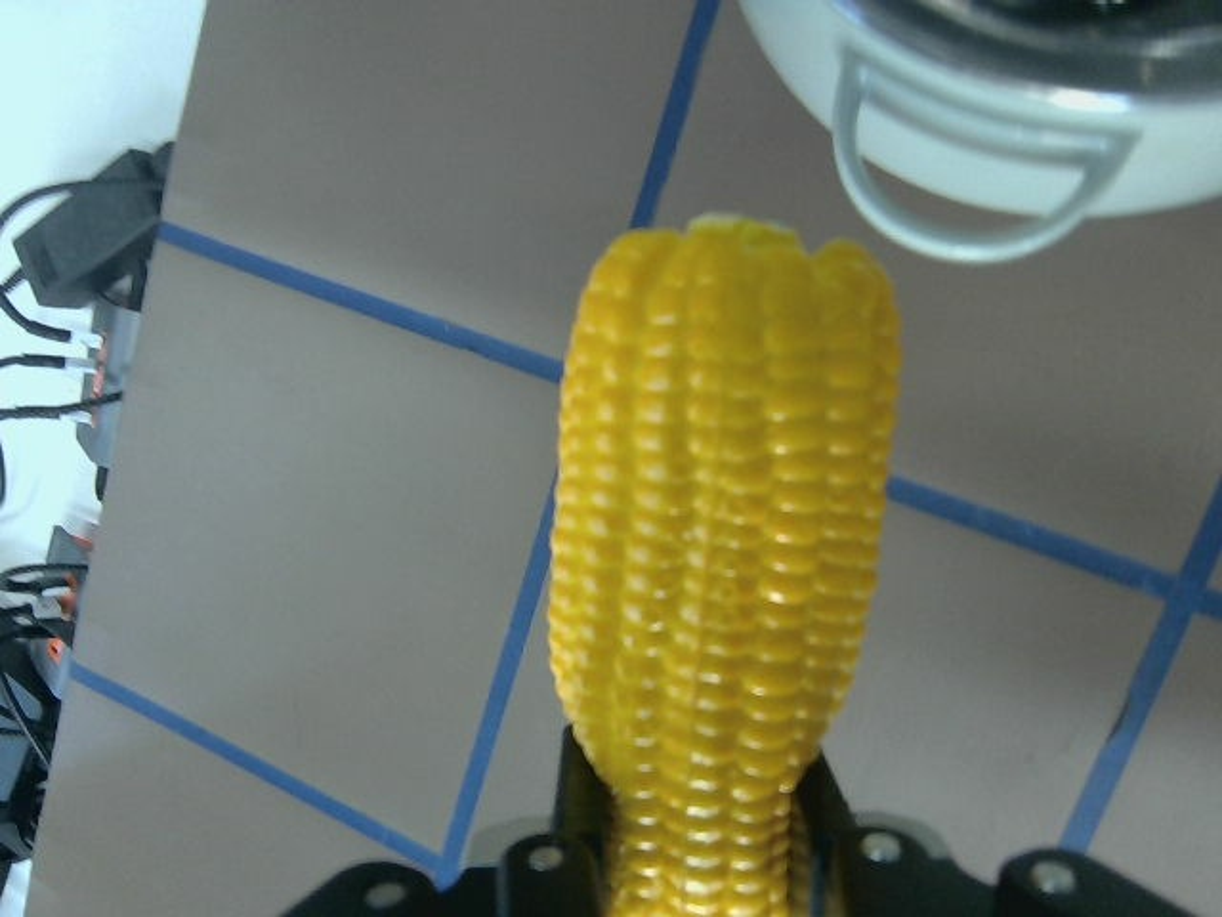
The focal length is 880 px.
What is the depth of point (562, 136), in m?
0.355
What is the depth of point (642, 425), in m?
0.132
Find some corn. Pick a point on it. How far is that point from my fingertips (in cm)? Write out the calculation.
Where the fingertips would meet: at (684, 778), depth ≈ 16.0 cm
Corn: at (732, 371), depth ≈ 12.8 cm
Ahead = object depth - fingertip depth = 12.8 - 16.0 = -3.2 cm
Right of the fingertips ≈ 0.4 cm
Down from the fingertips ≈ -7.1 cm
Distance = sqrt(ahead^2 + right^2 + down^2) = sqrt((-3.2)^2 + 0.4^2 + (-7.1)^2) = 7.8 cm
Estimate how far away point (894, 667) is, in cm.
34.5
